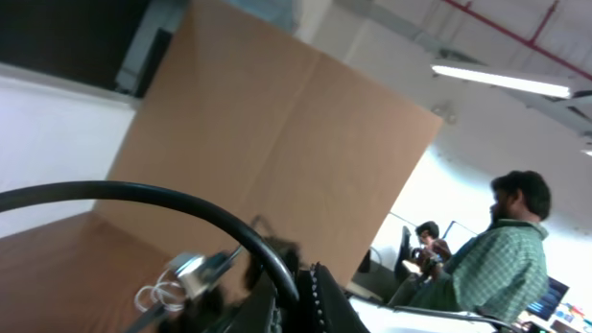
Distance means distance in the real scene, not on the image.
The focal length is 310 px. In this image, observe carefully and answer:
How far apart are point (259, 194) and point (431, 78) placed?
3.233 metres

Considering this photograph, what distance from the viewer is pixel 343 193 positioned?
3.115ft

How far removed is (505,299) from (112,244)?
3.848 feet

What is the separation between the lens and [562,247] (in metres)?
3.537

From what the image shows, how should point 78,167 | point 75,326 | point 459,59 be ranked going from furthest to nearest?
1. point 459,59
2. point 78,167
3. point 75,326

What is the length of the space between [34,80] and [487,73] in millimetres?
3444

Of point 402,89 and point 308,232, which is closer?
point 308,232

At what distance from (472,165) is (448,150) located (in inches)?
12.85

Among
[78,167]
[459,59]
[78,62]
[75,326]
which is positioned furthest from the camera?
[459,59]

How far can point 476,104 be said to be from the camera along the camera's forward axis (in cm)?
351.3

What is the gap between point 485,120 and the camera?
3.519 meters

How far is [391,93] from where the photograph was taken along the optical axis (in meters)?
0.921

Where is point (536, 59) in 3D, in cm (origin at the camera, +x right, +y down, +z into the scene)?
(236.7, -104.7, 305.9)

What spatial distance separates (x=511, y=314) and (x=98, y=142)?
4.292 ft

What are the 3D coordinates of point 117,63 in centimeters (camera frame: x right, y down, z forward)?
(-51.5, -29.6, 89.2)

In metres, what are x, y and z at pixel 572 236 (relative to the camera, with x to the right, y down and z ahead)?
(3.142, 0.797, 3.521)

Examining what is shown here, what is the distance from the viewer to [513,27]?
9.835ft

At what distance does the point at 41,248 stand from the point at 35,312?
0.708ft

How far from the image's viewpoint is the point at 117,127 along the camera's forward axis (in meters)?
0.919

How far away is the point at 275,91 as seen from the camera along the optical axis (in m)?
0.930

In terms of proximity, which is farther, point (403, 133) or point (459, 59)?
point (459, 59)

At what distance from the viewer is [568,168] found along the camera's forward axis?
3485mm

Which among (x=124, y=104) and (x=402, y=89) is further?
(x=402, y=89)
